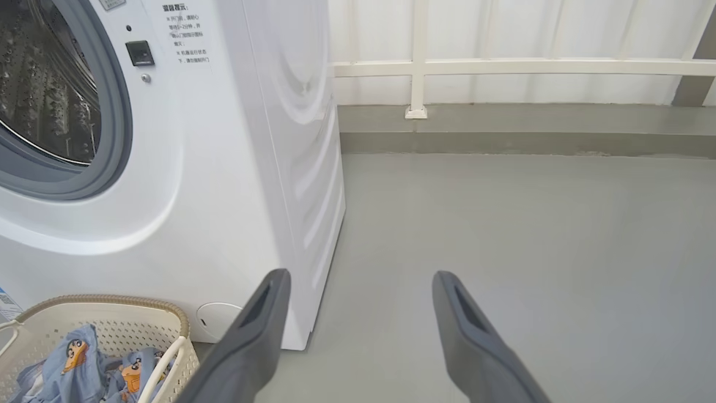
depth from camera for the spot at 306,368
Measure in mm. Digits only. 553
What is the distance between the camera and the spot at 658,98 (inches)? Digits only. 45.0
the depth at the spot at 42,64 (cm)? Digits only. 57.6
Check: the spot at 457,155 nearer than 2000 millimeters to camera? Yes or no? Yes
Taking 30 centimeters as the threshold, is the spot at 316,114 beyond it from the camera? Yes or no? Yes
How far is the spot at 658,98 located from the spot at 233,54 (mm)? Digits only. 1334
